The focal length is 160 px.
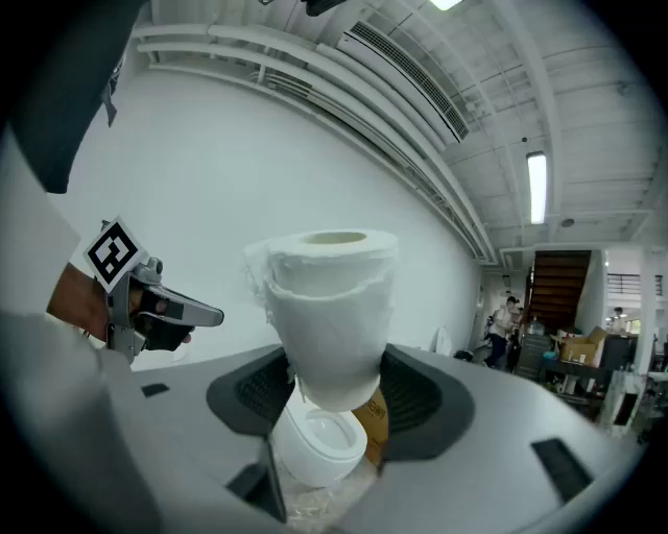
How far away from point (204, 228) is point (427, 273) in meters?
2.327

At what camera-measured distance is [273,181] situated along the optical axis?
39.38 inches

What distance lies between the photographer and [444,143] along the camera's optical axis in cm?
108.3

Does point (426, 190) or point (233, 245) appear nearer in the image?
point (233, 245)

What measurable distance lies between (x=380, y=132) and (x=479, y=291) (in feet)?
14.080

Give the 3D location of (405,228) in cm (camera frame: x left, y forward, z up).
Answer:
(-76.6, 168.3, 43.2)

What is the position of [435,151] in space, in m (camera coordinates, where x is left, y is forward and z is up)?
(-0.909, 1.132, 1.074)

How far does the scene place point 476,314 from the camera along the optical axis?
313.0 cm

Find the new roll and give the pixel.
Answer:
(329, 314)

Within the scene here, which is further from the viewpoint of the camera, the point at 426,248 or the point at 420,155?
the point at 426,248

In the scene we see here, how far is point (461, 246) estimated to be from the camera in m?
2.567

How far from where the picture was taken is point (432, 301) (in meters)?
2.000

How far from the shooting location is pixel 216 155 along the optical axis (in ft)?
2.588

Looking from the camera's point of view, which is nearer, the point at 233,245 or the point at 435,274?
the point at 233,245

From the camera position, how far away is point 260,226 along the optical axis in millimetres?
972

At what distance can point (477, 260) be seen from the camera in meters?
2.855

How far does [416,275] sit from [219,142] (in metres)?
2.289

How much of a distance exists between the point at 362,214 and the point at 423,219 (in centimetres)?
102.4
